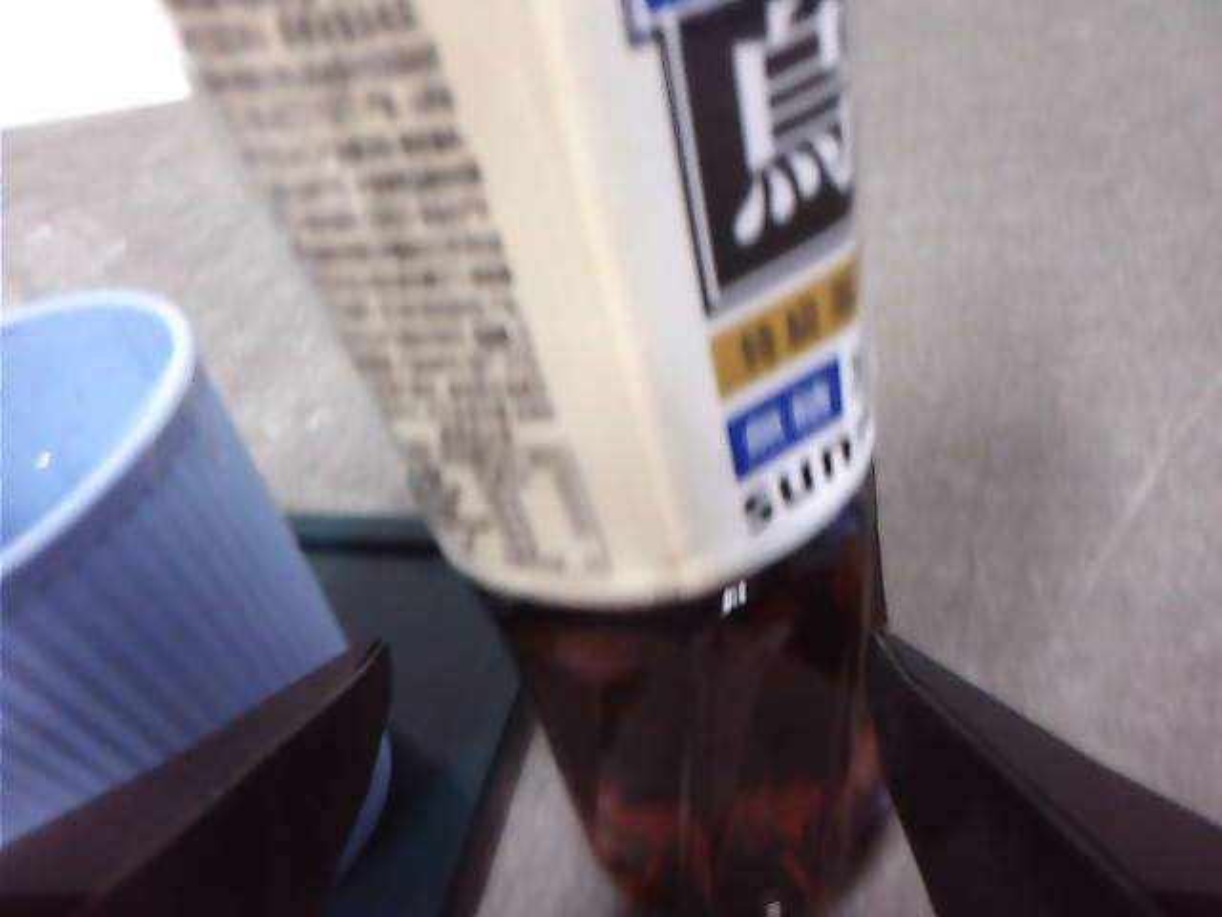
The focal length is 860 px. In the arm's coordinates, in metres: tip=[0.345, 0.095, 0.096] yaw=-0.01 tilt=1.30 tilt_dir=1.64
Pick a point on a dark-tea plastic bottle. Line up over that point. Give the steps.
Dark-tea plastic bottle: at (631, 383)
Going straight down, the gripper lands at: (670, 752)
Error right in the picture ≈ 0.013 m, after correcting for the viewing angle (in raw pixels, the point is left of the landing spot)
Error up in the picture ≈ -0.009 m, after correcting for the viewing angle (in raw pixels, the point is above the landing spot)
Picture right, in the arm's axes = (cos(yaw), sin(yaw)) = (cos(-0.01), sin(-0.01)) = (1.000, -0.010)
Picture up, in the arm's axes = (-sin(yaw), cos(yaw)) = (0.010, 1.000)
Move = error right · picture right + error up · picture up = 0.013 · (1.000, -0.010) + (-0.009) · (0.010, 1.000) = (0.013, -0.009) m
Target = tip + move = (0.345, 0.095) + (0.013, -0.009) = (0.358, 0.086) m
Distance to move = √(0.013² + (-0.009)²) = 0.016 m
Lined up to begin with (within 0.02 m)? 0.016 < 0.02, so yes
